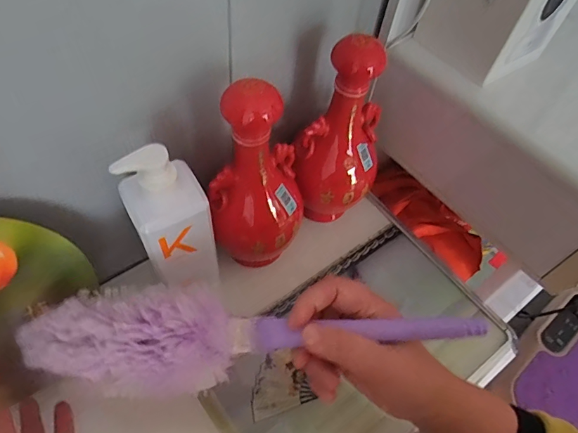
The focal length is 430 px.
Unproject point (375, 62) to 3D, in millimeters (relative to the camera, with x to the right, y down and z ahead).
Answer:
(73, -131, 367)

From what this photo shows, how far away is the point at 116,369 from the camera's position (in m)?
0.304

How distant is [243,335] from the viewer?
0.322m

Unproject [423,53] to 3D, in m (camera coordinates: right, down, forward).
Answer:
(0.140, -0.170, 0.452)

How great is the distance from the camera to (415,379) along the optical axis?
0.959 ft

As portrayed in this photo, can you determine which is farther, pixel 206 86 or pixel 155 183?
pixel 206 86

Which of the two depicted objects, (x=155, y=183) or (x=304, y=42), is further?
(x=304, y=42)

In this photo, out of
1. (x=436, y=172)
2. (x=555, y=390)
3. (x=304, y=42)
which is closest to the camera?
(x=304, y=42)

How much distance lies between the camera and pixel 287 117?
0.462 meters

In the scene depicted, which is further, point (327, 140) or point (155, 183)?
point (327, 140)

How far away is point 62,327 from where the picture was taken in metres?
0.312

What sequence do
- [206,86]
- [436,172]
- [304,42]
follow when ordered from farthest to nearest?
1. [436,172]
2. [304,42]
3. [206,86]

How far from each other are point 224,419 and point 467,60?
418 mm

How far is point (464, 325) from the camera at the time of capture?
0.290 m

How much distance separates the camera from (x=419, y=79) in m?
0.448

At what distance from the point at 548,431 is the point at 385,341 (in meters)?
0.138

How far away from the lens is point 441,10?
421 millimetres

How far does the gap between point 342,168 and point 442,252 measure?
0.790 feet

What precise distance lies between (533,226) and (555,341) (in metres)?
0.572

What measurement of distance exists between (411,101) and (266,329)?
30.2 cm

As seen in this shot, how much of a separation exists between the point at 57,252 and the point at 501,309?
2.880 ft

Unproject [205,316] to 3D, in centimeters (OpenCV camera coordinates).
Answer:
(-6.2, 7.5, 31.6)

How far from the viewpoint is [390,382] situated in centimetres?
29.3
